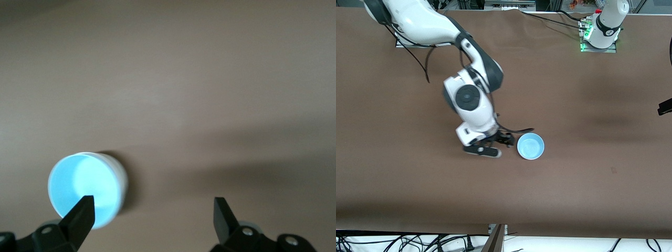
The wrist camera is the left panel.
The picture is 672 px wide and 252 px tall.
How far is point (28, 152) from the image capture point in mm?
397

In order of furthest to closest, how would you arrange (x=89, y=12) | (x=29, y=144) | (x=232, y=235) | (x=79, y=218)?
(x=29, y=144) > (x=89, y=12) > (x=79, y=218) > (x=232, y=235)

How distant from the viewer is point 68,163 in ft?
1.090

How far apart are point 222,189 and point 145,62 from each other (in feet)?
0.809

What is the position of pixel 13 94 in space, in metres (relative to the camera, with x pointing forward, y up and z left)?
(0.395, 0.064, 0.306)

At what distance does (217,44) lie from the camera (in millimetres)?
319

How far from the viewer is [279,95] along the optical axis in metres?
0.305

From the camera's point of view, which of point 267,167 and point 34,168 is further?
point 34,168

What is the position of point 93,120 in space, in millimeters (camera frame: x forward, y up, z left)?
(367, 12, 137)

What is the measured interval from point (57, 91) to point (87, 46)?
0.334 feet

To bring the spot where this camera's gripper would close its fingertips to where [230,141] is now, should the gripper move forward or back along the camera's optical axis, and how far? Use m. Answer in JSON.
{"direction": "forward", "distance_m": 0.160}

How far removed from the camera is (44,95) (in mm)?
382

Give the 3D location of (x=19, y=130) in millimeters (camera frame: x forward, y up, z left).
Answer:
(398, -8, 297)

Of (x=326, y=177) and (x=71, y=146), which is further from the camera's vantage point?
(x=71, y=146)

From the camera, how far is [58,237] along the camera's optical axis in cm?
10.0

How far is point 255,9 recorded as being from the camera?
30.5cm

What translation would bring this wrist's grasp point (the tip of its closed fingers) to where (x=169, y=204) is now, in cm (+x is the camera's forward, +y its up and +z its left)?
(18.5, -7.4, -1.2)

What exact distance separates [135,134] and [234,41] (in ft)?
0.724

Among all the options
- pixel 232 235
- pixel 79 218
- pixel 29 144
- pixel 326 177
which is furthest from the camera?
pixel 29 144

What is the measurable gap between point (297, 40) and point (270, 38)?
0.037 metres

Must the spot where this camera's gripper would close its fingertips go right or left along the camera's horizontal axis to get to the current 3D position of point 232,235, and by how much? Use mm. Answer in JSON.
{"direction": "right", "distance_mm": 43}

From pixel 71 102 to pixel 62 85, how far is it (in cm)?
3.5

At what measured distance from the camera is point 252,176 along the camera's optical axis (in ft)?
1.051

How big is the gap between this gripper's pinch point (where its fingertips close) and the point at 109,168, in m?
0.178

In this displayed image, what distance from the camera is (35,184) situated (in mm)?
398

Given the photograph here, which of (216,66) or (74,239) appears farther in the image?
(216,66)

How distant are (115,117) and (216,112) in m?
0.175
